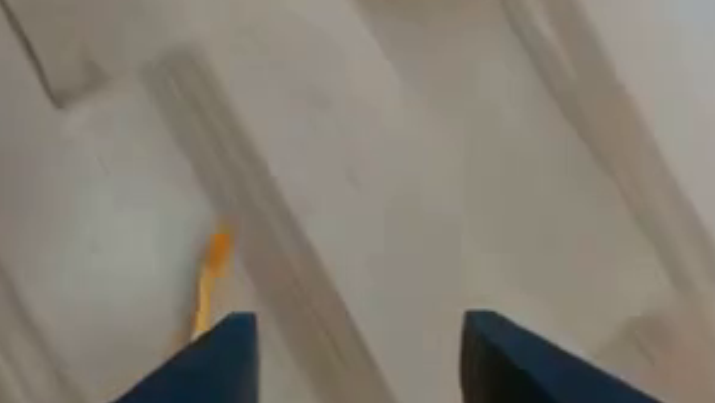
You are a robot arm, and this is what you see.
pixel (675,66) camera distance (cm): 23.2
nearer item, pixel (167,278) vs pixel (544,351): pixel (544,351)
camera range to pixel (73,326) (cm): 20.7
pixel (252,172) camera distance (cm): 21.6
measured depth of pixel (672,220) (cm): 22.7
